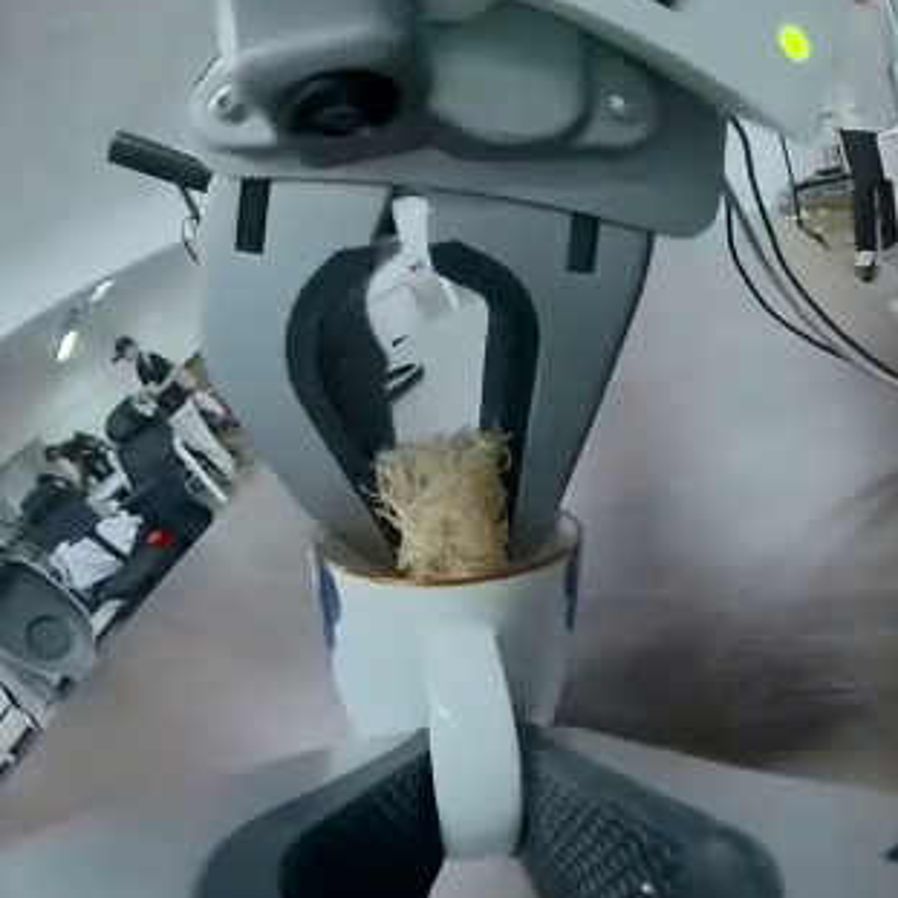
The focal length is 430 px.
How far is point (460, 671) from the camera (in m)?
0.105
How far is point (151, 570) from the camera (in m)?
1.753
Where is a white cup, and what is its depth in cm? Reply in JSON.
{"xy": [457, 659], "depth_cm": 10.7}
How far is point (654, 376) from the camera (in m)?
0.338
